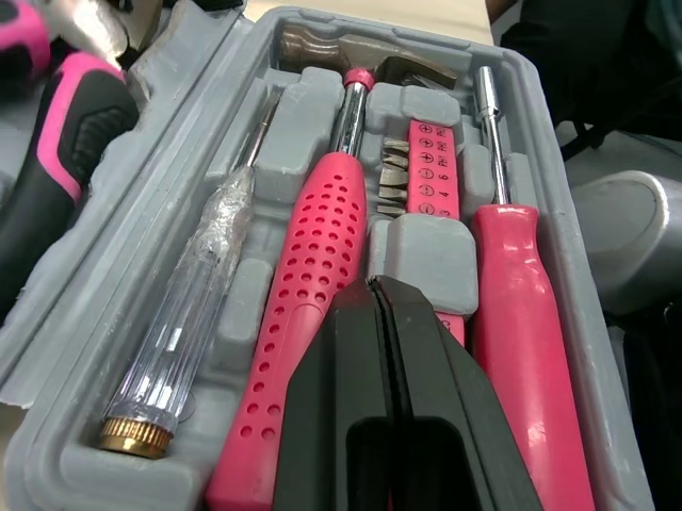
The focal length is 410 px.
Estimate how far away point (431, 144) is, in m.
0.142
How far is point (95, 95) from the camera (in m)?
0.118
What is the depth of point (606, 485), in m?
0.087
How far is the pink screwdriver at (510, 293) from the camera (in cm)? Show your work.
True size ≈ 2.0 cm
Edges: (478, 300), (551, 286)
Size in pixels = √((551 - 478)² + (300 - 286)²) = 74 px
Distance = focal length × true size / size in pixels = 410 × 2.0 / 74 = 11.1 cm
